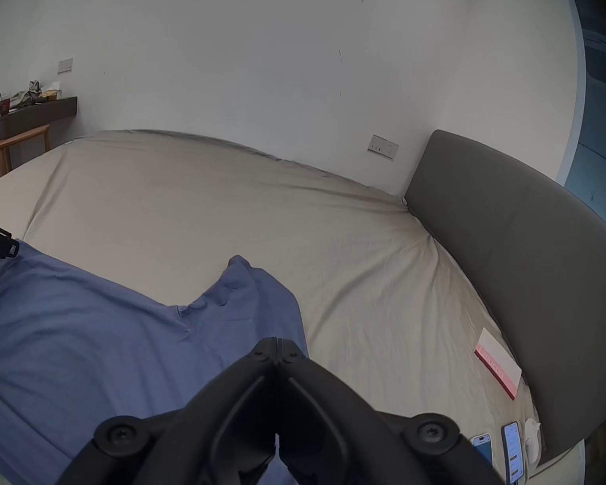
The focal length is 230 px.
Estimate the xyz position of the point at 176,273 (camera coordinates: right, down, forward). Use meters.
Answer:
(-0.224, 0.055, 0.357)

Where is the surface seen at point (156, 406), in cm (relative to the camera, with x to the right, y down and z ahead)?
(-16.7, 19.7, 18.1)

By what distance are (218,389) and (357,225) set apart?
0.746 metres

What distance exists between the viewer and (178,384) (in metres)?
0.215

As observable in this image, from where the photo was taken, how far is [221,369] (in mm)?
254

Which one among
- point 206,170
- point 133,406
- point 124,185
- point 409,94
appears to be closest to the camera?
point 133,406

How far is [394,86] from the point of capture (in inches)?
39.63

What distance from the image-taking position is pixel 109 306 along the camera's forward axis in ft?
0.820

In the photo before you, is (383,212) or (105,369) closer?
(105,369)

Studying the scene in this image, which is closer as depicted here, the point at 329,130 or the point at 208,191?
the point at 208,191

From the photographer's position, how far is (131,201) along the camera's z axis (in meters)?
0.471

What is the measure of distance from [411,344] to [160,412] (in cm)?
44.9

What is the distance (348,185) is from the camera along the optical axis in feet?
3.751

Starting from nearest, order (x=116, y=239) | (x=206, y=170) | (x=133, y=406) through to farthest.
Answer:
(x=133, y=406)
(x=116, y=239)
(x=206, y=170)

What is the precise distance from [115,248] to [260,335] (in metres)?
0.333

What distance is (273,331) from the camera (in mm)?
327

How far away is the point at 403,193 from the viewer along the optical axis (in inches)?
54.17

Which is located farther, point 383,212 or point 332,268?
point 383,212

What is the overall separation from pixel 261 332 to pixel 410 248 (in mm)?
657

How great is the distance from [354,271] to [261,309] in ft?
0.920

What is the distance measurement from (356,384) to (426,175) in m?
1.208

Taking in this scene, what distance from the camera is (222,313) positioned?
320 mm

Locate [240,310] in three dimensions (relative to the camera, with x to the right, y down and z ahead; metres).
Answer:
(-0.095, 0.106, 0.330)
